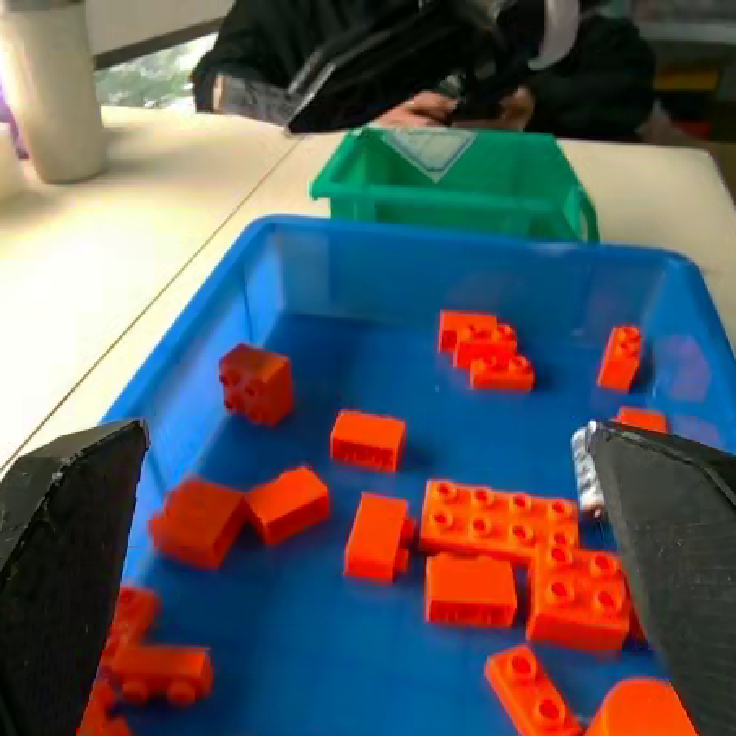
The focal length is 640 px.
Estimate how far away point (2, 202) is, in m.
0.520
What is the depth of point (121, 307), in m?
0.391
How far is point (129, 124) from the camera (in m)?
0.681
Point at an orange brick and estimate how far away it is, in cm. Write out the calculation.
Pixel: (470, 592)
Edges: (426, 588), (515, 595)
Apparent span = √((515 − 426)² + (595 − 588)²) = 89 px
Real span ≈ 3.0 cm
Distance from the camera = focal length × real span / apparent span = 640 × 3.0 / 89 = 21.6 cm
